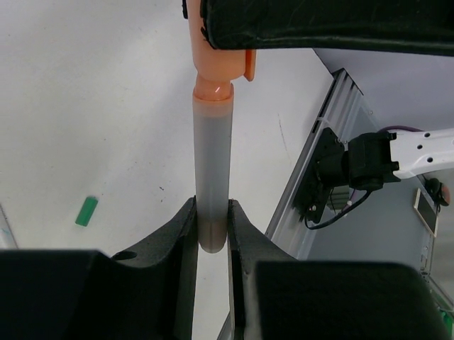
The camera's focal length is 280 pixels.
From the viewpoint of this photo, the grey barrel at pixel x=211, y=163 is 105 millimetres away.
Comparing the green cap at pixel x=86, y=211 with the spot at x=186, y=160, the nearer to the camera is the green cap at pixel x=86, y=211.
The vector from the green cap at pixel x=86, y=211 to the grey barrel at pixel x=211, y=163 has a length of 247 millimetres.
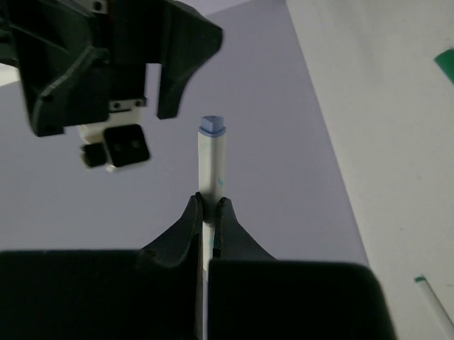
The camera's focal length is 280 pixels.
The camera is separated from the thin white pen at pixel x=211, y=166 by 127 millimetres.
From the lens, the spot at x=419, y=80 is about 269 millimetres away.
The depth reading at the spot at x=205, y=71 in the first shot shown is 83 millimetres.
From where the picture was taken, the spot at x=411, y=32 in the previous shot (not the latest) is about 73 millimetres away.
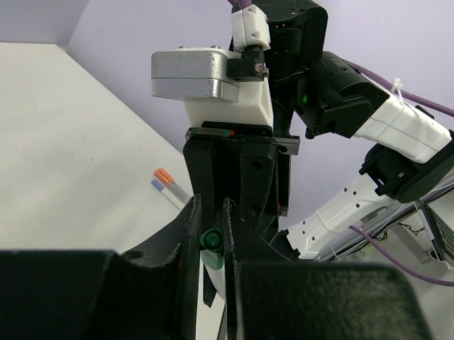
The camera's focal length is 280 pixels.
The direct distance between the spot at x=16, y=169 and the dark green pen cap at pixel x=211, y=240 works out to 430 millimetres.
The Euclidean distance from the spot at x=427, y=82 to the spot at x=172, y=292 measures 814 millimetres.
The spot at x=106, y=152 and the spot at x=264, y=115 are 492 millimetres apart.
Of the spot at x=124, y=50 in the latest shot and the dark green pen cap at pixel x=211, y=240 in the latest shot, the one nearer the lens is the dark green pen cap at pixel x=211, y=240 in the latest shot.
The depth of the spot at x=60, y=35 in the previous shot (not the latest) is 148 millimetres.
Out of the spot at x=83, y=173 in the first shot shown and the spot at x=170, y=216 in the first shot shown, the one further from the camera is the spot at x=170, y=216 in the first shot shown.
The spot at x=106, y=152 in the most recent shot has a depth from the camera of 584 millimetres.
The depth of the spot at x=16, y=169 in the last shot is 421 millimetres.
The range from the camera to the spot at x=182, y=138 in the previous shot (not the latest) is 765 millimetres.
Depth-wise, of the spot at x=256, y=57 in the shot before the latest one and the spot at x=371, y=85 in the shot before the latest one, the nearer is the spot at x=371, y=85 in the shot before the latest one.
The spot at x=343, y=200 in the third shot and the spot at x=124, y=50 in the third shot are 674 millimetres apart.
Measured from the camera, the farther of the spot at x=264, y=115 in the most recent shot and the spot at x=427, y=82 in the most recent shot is the spot at x=427, y=82 in the most recent shot.
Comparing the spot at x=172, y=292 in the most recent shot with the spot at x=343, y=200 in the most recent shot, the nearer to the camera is the spot at x=172, y=292 in the most recent shot.
